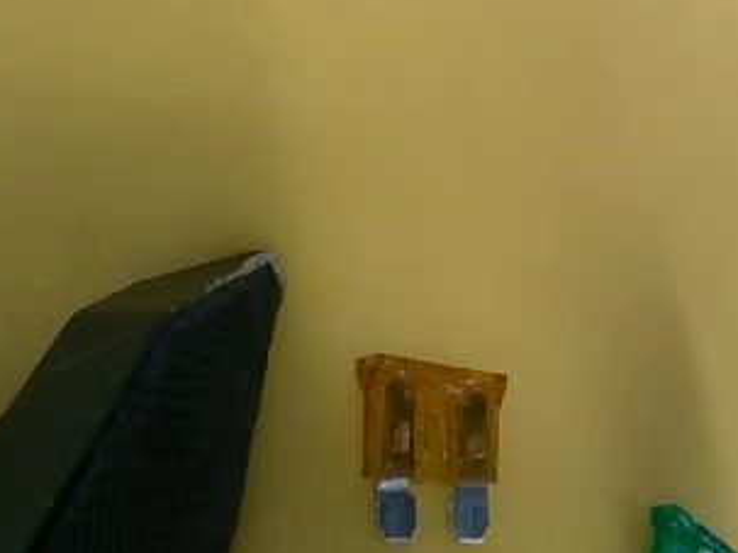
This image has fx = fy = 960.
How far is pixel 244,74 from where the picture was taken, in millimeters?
109 millimeters
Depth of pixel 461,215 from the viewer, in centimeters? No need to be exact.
12 centimeters
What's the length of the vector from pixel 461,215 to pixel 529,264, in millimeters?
12 millimeters
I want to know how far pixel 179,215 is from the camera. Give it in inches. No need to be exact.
4 inches
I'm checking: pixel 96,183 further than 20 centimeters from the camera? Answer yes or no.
no
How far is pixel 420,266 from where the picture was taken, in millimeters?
115 millimeters
